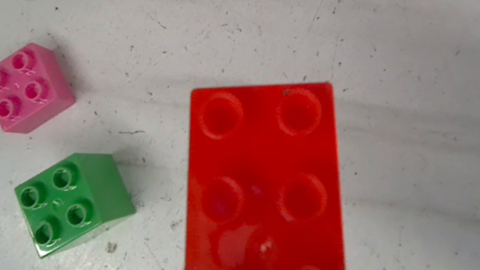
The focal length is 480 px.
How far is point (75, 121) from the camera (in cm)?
25.2
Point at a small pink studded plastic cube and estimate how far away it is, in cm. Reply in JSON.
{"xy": [27, 84], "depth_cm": 23.3}
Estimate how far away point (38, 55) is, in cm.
24.0
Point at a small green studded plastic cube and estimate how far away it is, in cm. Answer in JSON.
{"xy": [75, 197], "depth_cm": 20.6}
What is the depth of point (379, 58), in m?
0.24
